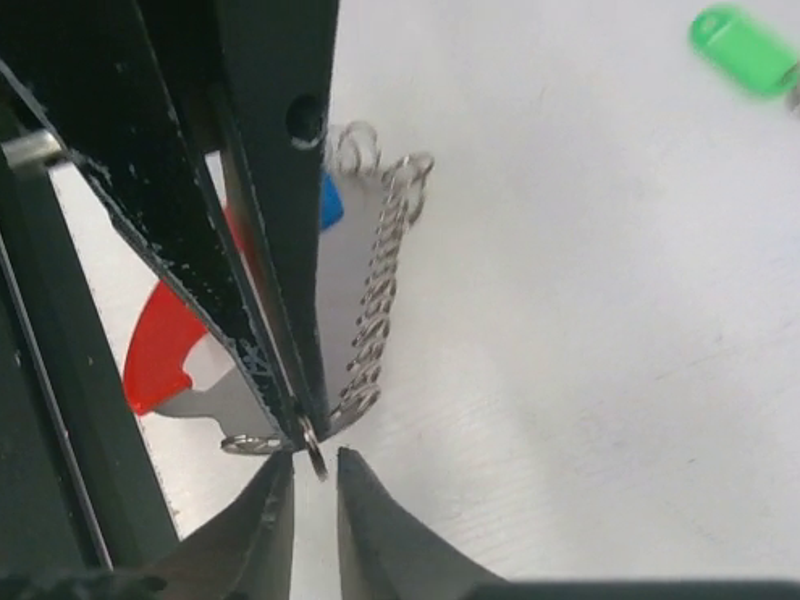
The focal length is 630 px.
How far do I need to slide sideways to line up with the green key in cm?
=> 16.9 centimetres to the right
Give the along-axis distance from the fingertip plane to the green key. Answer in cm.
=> 19.7 centimetres
